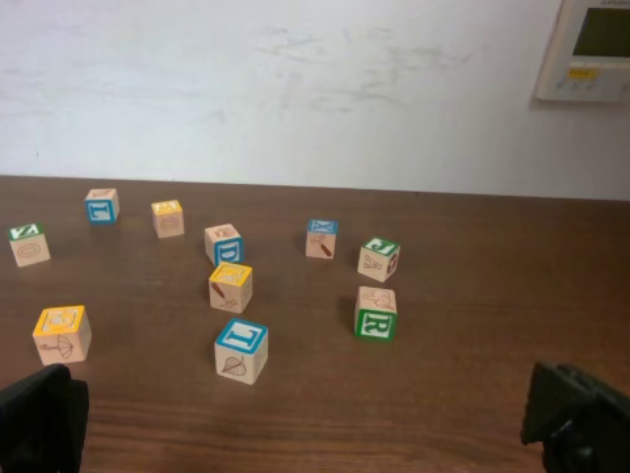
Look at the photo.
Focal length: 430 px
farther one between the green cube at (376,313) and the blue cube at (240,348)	the green cube
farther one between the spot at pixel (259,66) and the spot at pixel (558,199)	the spot at pixel (558,199)
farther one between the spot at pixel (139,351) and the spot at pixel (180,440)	the spot at pixel (139,351)
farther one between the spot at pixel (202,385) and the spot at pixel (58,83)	the spot at pixel (58,83)
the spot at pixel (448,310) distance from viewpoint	40 centimetres
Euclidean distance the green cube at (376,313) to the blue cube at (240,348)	11 centimetres
